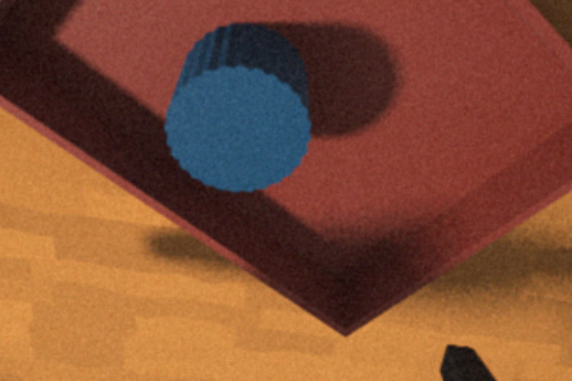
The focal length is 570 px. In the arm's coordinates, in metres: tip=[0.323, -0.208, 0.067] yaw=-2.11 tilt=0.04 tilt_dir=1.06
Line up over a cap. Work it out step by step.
Cap: pixel (240, 108)
Spot straight below the gripper: (223, 244)
Offset right in the image ≈ 0.006 m
Offset up in the image ≈ 0.051 m
Image right, in the arm's axes = (cos(yaw), sin(yaw)) = (cos(-2.11), sin(-2.11)) = (-0.513, -0.858)
Image up, in the arm's axes = (-sin(yaw), cos(yaw)) = (0.858, -0.513)
Move = offset right × image right + offset up × image up = 0.006 × (-0.513, -0.858) + 0.051 × (0.858, -0.513) = (0.041, -0.031) m
New position = tip + move = (0.323, -0.208) + (0.041, -0.031) = (0.364, -0.239) m
Distance to move = √(0.041² + (-0.031)²) = 0.051 m
Already lined up (within 0.02 m)? 0.051 ≥ 0.02, so no
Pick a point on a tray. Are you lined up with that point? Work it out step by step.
Tray: pixel (354, 3)
Spot straight below the gripper: (223, 244)
Offset right in the image ≈ 0.026 m
Offset up in the image ≈ 0.063 m
Image right, in the arm's axes = (cos(yaw), sin(yaw)) = (cos(-2.11), sin(-2.11)) = (-0.513, -0.858)
Image up, in the arm's axes = (-sin(yaw), cos(yaw)) = (0.858, -0.513)
Move = offset right × image right + offset up × image up = 0.026 × (-0.513, -0.858) + 0.063 × (0.858, -0.513) = (0.041, -0.055) m
New position = tip + move = (0.323, -0.208) + (0.041, -0.055) = (0.364, -0.263) m
Distance to move = √(0.041² + (-0.055)²) = 0.069 m
Lined up (within 0.02 m)? 0.069 ≥ 0.02, so no
